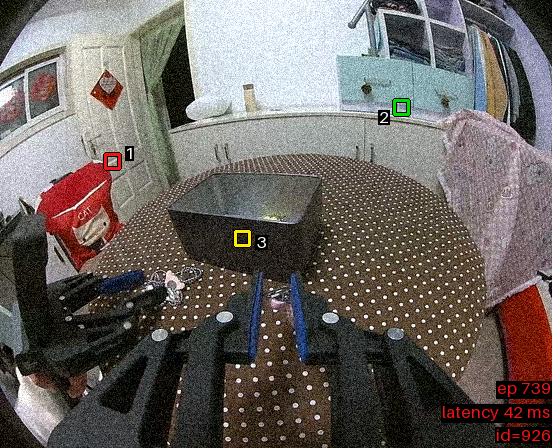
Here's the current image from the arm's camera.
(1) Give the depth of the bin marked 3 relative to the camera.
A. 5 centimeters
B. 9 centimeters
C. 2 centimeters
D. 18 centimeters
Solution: D
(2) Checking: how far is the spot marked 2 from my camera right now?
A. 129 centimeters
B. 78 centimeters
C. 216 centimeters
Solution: B
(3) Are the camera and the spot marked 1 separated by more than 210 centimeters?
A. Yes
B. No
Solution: B
